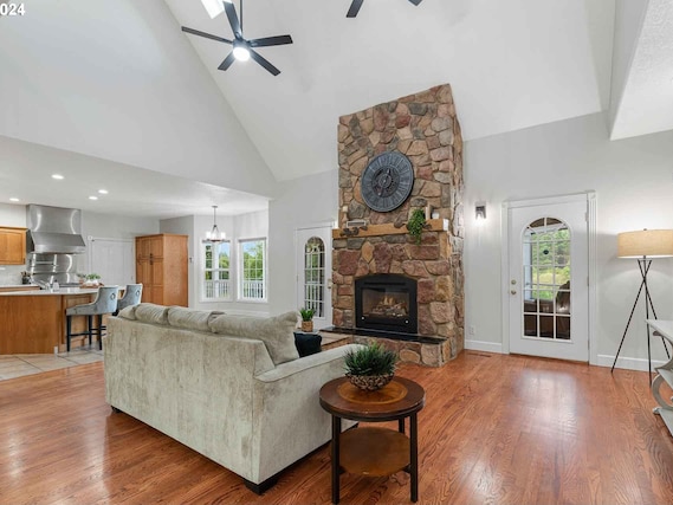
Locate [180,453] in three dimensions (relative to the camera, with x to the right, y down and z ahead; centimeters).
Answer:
(-102, 132, 235)

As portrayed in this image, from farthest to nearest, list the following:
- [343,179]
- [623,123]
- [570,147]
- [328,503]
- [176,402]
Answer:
[343,179], [570,147], [623,123], [176,402], [328,503]

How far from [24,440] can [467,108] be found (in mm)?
5553

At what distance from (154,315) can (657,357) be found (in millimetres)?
5085

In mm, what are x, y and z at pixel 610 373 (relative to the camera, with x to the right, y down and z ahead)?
(3051, 1339, 3772)

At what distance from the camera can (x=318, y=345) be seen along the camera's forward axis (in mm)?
2403

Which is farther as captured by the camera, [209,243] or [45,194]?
[209,243]

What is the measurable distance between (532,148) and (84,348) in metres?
7.07

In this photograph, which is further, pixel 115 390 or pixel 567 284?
pixel 567 284

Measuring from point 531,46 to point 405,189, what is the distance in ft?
6.95

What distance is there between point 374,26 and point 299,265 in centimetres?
406

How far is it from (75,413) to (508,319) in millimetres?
4814

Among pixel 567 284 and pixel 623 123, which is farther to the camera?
pixel 567 284

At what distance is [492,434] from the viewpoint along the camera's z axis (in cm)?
250

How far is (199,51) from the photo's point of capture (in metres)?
5.48

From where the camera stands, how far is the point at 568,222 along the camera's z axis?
4.24 m

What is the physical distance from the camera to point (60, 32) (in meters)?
4.20

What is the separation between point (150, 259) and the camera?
29.0 ft

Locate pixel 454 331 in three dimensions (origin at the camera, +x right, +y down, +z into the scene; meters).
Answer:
(1.58, 1.05, 4.60)

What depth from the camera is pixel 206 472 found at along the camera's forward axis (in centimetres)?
212

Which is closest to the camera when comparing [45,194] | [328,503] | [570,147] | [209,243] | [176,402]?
[328,503]

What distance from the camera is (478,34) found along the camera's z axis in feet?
12.8

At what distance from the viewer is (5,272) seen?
758cm
